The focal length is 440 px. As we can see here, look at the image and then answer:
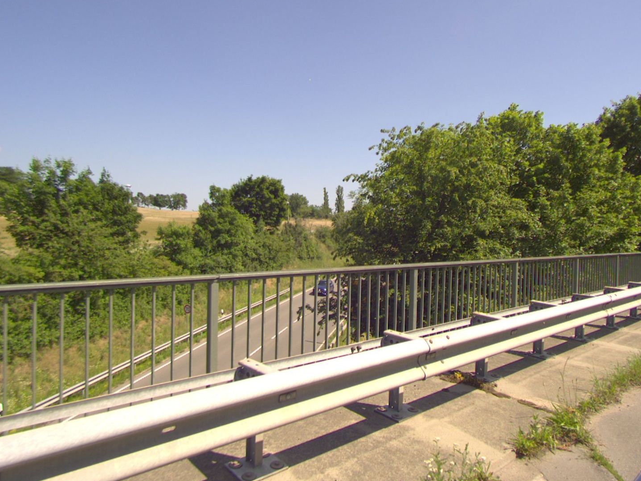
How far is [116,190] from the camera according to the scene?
34.1m

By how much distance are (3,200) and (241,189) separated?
3454 cm

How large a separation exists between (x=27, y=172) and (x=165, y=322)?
13649mm

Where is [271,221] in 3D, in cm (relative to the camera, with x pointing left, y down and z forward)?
(662, -250, 5943)

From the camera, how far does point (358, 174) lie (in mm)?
16171

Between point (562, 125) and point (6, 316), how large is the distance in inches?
1048

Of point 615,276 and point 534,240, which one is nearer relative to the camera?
point 615,276

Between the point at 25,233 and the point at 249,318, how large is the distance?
18176mm

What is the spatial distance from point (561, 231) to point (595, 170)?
297 cm

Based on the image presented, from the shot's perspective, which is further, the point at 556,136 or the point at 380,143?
the point at 556,136

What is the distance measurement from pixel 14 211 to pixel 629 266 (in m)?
30.4

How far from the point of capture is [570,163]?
14.9 meters

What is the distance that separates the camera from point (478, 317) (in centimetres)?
1199

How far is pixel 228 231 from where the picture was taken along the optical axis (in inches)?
1923

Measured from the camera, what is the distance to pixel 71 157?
2854 cm

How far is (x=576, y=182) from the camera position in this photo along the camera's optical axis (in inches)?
609

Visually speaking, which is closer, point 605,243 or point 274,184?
point 605,243

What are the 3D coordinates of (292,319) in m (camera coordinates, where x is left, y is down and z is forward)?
(2.55, 6.88, 40.20)

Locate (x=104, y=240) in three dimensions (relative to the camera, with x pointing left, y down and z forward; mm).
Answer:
(14187, -2, 28932)

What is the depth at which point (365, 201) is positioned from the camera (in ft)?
55.1

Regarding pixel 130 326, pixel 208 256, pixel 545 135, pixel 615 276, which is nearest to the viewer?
pixel 615 276

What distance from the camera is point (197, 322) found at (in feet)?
118

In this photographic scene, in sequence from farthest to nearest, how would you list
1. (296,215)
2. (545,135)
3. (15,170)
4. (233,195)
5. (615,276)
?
(296,215), (233,195), (15,170), (545,135), (615,276)
